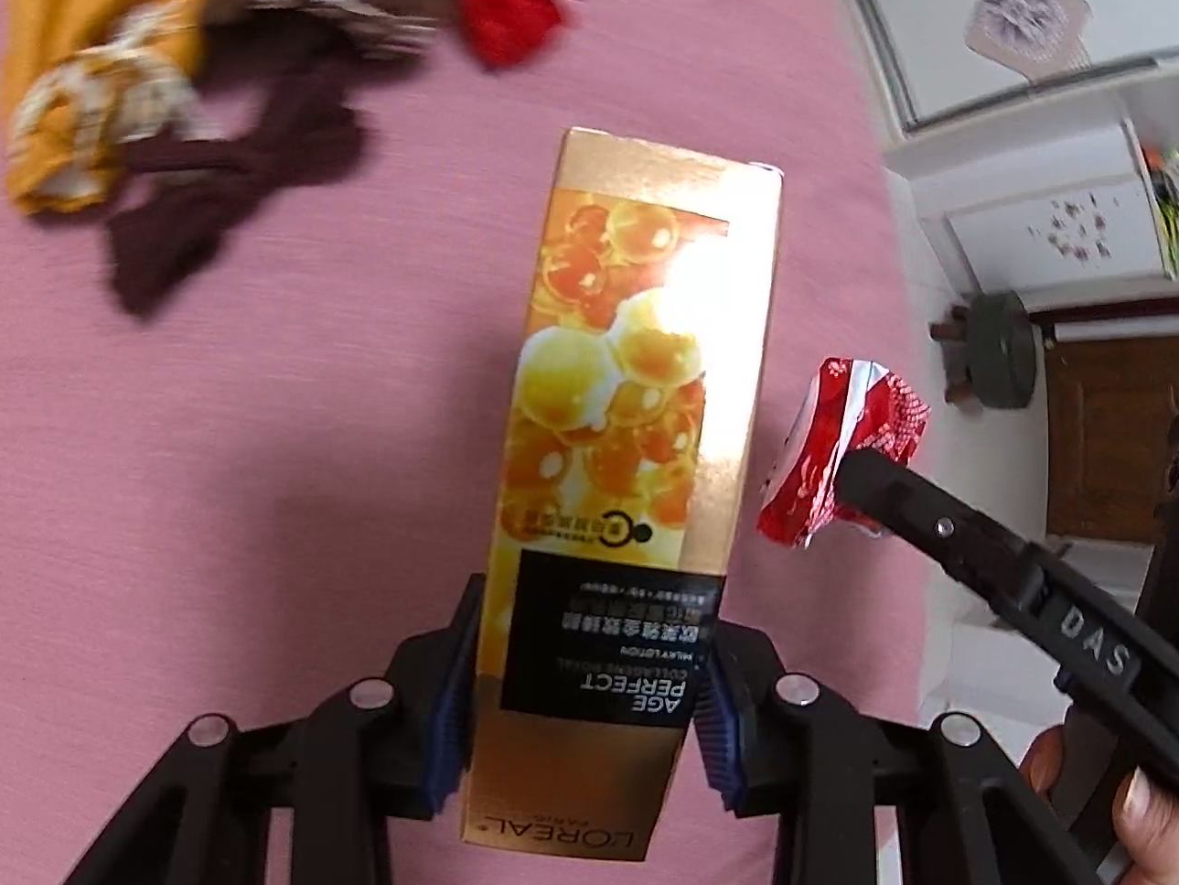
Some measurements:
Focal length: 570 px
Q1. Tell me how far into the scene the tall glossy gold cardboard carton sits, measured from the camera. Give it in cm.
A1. 7.9

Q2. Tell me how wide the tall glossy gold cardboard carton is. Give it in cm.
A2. 3.6

